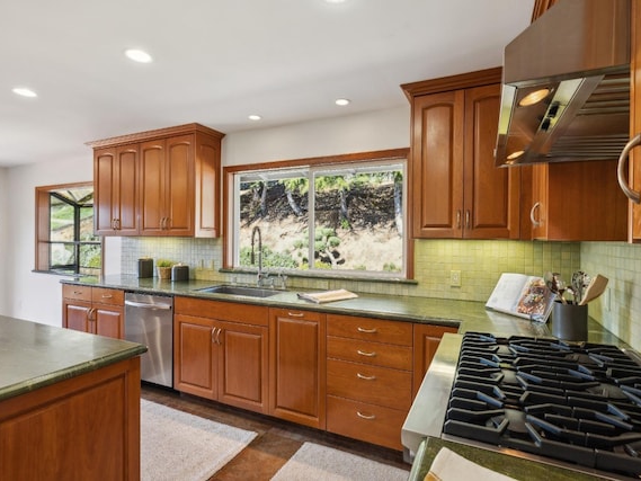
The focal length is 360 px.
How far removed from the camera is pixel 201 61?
2153 millimetres

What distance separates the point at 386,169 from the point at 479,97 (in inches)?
35.3

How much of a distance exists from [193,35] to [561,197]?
1946mm

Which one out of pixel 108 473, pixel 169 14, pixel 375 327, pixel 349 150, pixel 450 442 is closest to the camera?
pixel 450 442

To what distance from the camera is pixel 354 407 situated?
2.28 m

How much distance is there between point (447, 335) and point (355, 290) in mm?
1330

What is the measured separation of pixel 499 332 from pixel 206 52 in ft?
7.03

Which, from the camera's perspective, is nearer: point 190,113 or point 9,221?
point 190,113

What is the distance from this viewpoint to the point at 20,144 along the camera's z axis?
4170mm

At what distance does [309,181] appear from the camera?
10.7 feet

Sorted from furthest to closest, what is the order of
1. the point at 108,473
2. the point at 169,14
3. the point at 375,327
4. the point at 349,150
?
the point at 349,150 > the point at 375,327 > the point at 169,14 > the point at 108,473

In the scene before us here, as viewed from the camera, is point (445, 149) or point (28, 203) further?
point (28, 203)

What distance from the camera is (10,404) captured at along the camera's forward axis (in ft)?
3.76

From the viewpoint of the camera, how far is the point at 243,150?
3.53 meters

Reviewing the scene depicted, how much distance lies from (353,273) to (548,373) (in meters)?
1.98

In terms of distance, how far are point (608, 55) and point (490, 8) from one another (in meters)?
1.16

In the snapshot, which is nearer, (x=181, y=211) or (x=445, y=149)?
(x=445, y=149)

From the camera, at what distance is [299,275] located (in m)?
3.21

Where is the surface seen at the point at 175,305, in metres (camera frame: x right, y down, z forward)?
(-1.17, 0.53, 2.99)

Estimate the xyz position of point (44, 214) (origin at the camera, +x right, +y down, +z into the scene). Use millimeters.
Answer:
(-3793, -359, 5176)

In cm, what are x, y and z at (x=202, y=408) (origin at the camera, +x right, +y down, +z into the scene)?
(-93, 132, 291)

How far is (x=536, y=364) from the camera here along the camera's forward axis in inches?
48.4

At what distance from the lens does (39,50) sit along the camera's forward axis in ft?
6.71
